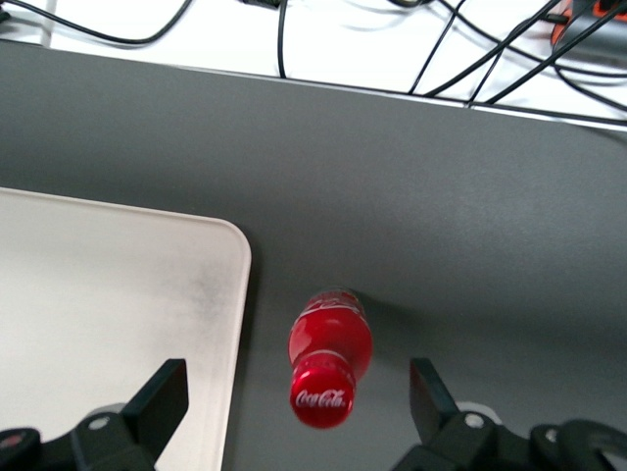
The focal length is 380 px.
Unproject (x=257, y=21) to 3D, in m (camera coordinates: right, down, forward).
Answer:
(-0.058, -0.203, 0.354)

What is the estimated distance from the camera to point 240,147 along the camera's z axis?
13.50 inches

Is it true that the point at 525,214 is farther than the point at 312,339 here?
Yes

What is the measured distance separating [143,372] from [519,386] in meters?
0.34

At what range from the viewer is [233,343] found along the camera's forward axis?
0.34m

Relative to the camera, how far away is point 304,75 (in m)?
0.35

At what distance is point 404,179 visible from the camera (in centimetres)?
33.6

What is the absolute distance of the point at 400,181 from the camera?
336 millimetres

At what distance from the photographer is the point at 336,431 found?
0.33 m

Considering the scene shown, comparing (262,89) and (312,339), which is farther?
(262,89)

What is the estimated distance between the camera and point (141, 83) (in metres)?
0.35

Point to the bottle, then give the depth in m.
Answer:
[330,358], 0.162 m

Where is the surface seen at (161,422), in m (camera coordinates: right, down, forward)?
(-0.049, 0.058, 0.116)

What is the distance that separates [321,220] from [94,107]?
0.781 ft

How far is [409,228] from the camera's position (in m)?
0.34

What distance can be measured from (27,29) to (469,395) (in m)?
0.54

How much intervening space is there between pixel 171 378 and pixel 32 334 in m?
0.31
